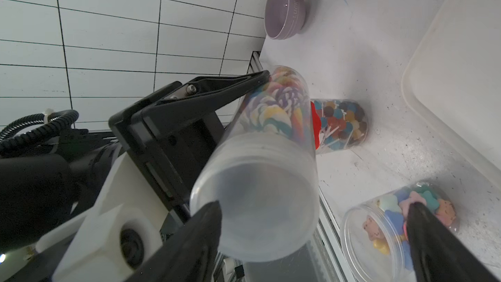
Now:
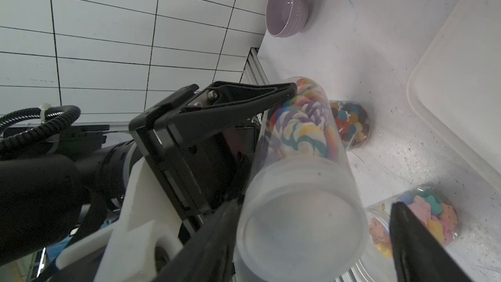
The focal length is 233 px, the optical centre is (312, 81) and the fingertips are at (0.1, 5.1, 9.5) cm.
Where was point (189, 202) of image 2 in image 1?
[172, 192]
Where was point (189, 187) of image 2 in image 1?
[170, 177]
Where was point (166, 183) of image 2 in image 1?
[149, 175]
